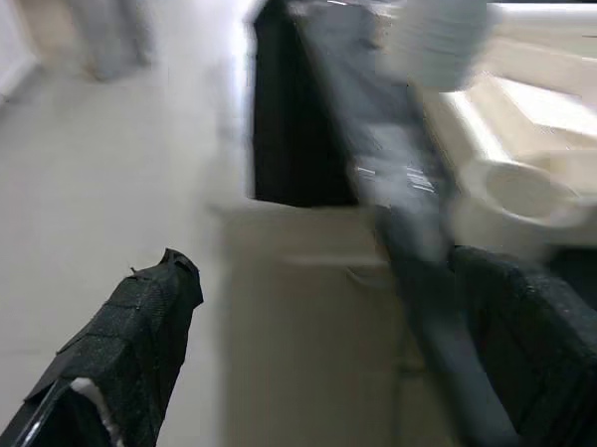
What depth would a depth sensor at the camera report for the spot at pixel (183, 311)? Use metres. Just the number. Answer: 0.090
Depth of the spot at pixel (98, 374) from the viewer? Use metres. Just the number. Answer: 0.059
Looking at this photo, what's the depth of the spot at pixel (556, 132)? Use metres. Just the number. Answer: 0.341
